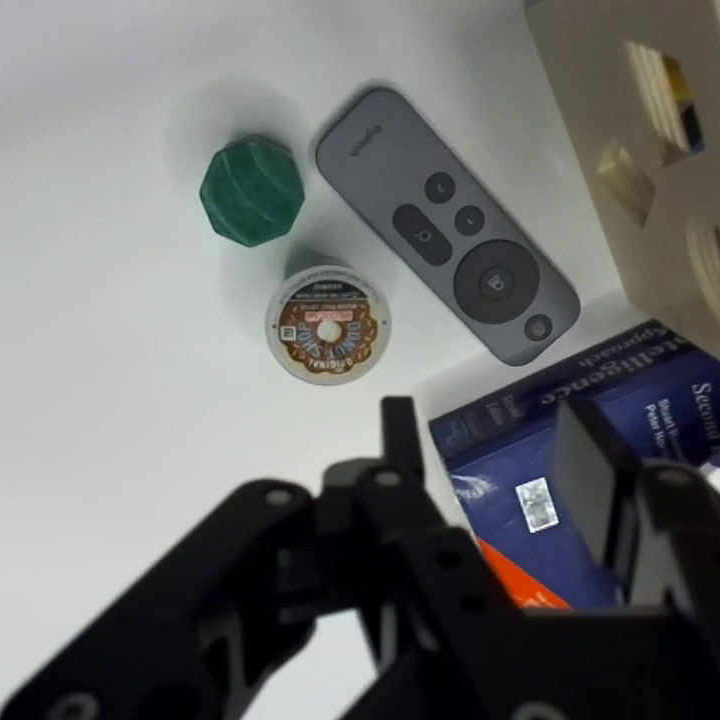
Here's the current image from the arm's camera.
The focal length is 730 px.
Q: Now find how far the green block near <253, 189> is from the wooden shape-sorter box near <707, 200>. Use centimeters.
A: 15.6 centimeters
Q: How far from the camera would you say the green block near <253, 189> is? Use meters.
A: 0.278 meters
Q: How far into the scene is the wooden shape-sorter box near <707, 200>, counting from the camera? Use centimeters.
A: 22.2 centimeters
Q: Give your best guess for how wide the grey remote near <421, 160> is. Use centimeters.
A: 4.7 centimeters
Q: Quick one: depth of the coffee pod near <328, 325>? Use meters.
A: 0.291 meters
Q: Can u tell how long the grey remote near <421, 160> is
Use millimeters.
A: 141 millimeters
